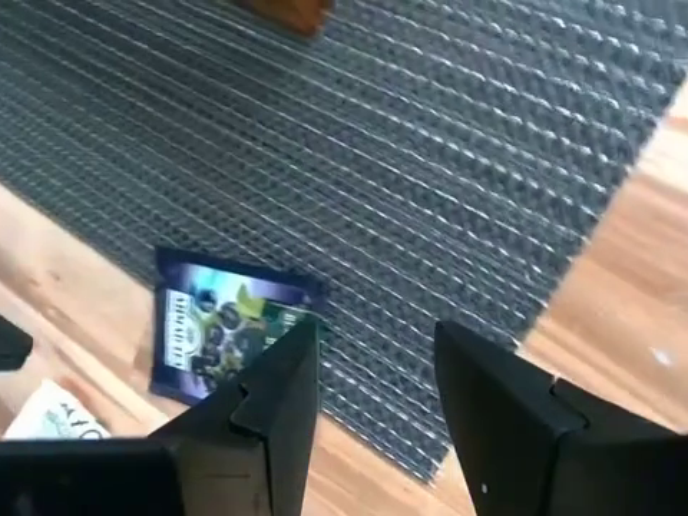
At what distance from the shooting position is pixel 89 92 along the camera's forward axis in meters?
0.200

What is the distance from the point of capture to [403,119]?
0.150 meters

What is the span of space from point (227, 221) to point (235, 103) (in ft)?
0.145

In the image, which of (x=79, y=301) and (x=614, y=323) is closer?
(x=614, y=323)

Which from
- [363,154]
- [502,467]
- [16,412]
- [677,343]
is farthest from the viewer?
[16,412]

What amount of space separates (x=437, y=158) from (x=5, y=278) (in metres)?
0.221

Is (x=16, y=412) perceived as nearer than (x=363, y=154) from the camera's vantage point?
No

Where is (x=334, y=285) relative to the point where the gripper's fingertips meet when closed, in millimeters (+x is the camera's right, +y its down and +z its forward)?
(-12, -9, 54)

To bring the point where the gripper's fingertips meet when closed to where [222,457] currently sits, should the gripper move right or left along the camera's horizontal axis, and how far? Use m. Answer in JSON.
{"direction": "left", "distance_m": 0.020}

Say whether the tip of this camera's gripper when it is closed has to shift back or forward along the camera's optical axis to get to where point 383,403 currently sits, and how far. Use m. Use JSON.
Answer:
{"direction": "forward", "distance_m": 0.050}

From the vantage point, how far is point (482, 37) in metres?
0.140

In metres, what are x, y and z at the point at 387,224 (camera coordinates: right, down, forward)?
(0.014, -0.011, 0.155)

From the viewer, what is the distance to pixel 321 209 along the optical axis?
163mm

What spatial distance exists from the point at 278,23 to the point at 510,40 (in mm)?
80

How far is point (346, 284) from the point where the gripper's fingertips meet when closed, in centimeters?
5.4

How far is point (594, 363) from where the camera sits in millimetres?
135

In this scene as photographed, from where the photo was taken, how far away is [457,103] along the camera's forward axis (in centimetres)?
14.4

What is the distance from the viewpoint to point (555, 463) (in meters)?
0.059

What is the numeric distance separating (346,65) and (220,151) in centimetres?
5.8

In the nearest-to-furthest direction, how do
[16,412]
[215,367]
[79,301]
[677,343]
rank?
[677,343], [215,367], [79,301], [16,412]

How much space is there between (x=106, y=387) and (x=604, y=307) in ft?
0.666

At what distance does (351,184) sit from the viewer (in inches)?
6.23

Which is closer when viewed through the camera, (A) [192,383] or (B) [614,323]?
(B) [614,323]

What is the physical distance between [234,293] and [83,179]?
9.5 centimetres

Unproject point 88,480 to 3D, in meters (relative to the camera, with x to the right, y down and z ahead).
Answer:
(-0.019, 0.017, 0.034)

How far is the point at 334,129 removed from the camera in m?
0.159

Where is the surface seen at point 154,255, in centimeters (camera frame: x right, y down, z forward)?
(-7.9, -0.1, 19.2)
